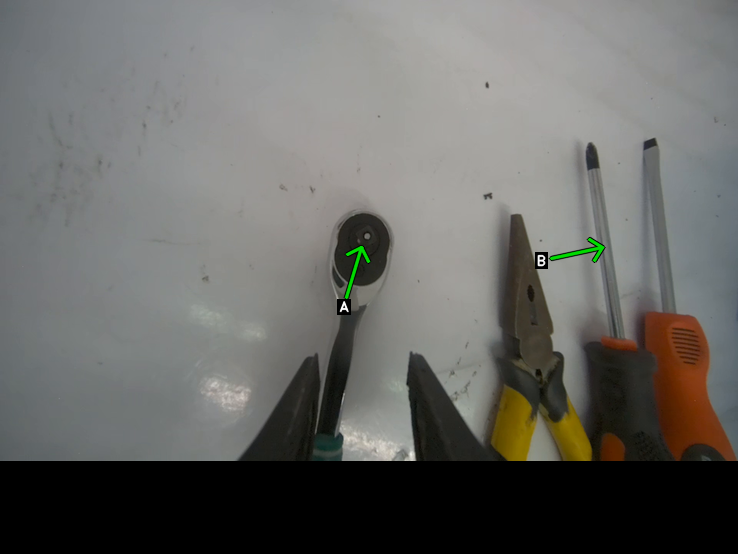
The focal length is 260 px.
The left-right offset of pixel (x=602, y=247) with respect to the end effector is 13.8 cm right.
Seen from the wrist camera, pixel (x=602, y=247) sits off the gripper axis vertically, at 1.0 cm up.
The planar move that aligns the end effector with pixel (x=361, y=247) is 0.0 cm left and 3.1 cm up.
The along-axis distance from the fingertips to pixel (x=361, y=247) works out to 3.1 cm.
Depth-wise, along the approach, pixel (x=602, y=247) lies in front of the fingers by 6.4 cm.
